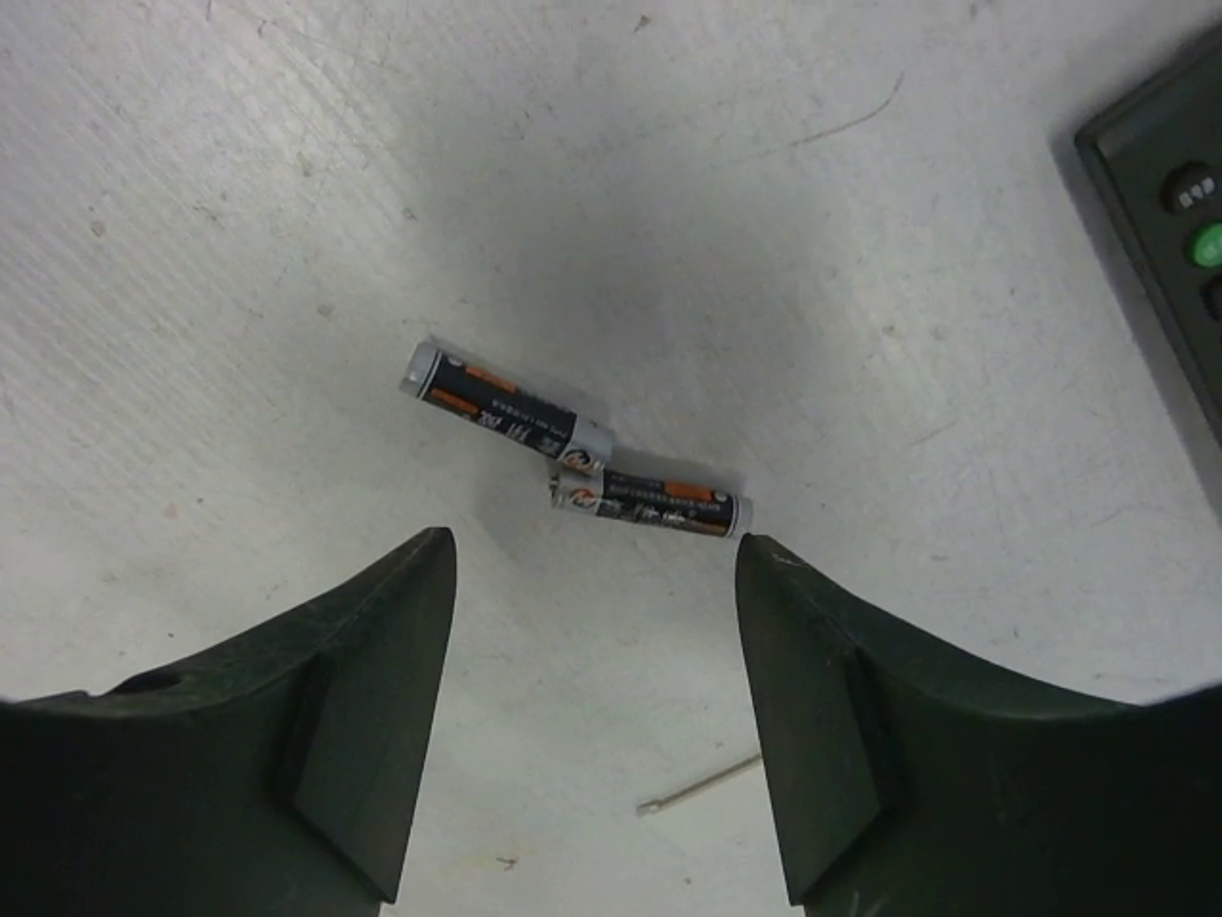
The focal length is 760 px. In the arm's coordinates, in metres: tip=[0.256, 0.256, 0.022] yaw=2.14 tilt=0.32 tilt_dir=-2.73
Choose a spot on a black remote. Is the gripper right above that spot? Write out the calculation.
Black remote: pixel (1152, 151)
Where the gripper would land: (590, 523)
Gap right in the image ≈ 0.087 m
Gap up in the image ≈ 0.075 m
Image right, in the arm's axes = (cos(yaw), sin(yaw)) = (cos(2.14), sin(2.14)) = (-0.539, 0.842)
Image up, in the arm's axes = (-sin(yaw), cos(yaw)) = (-0.842, -0.539)
Move = gap right × image right + gap up × image up = 0.087 × (-0.539, 0.842) + 0.075 × (-0.842, -0.539) = (-0.110, 0.033) m
Goal = tip + move = (0.256, 0.256) + (-0.110, 0.033) = (0.146, 0.289) m
Length of the move = √((-0.110)² + 0.033²) = 0.115 m
Lined up (within 0.02 m)? 0.115 ≥ 0.02, so no
